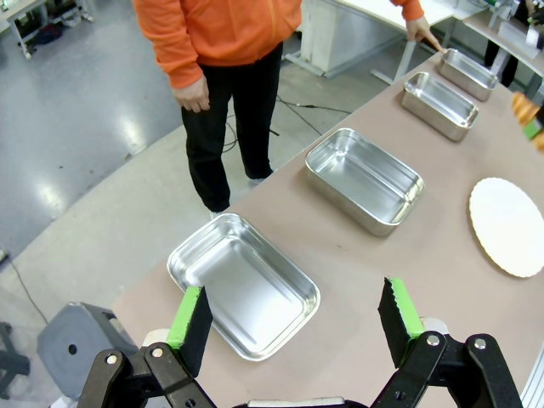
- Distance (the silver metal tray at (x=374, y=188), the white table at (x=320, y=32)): 1886 mm
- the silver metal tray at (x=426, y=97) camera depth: 679 mm
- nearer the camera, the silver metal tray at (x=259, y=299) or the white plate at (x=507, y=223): the silver metal tray
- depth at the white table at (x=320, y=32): 1952 mm
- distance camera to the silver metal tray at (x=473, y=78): 671 mm
